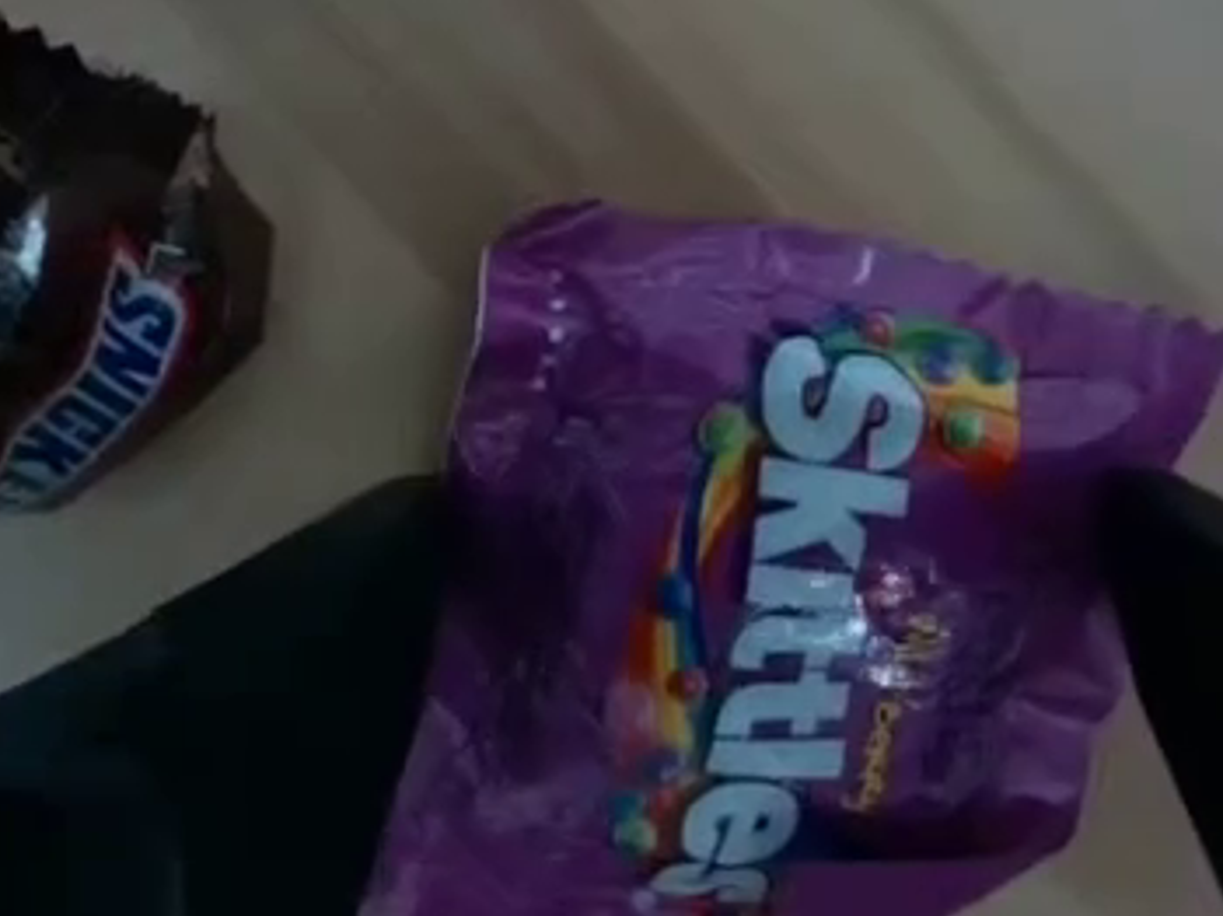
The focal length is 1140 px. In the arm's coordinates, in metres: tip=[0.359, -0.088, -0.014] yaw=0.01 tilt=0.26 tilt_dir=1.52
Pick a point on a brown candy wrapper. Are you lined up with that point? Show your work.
Brown candy wrapper: at (12, 309)
Spot straight below the gripper: (750, 517)
Offset right in the picture ≈ -0.054 m
Offset up in the picture ≈ 0.023 m
Picture right, in the arm's axes = (cos(yaw), sin(yaw)) = (cos(0.01), sin(0.01)) = (1.000, 0.010)
Picture up, in the arm's axes = (-sin(yaw), cos(yaw)) = (-0.010, 1.000)
Move = offset right × picture right + offset up × picture up = -0.054 × (1.000, 0.010) + 0.023 × (-0.010, 1.000) = (-0.054, 0.022) m
New position = tip + move = (0.359, -0.088) + (-0.054, 0.022) = (0.305, -0.066) m
Distance to move = √((-0.054)² + 0.022²) = 0.058 m
Lined up (within 0.02 m)? 0.058 ≥ 0.02, so no
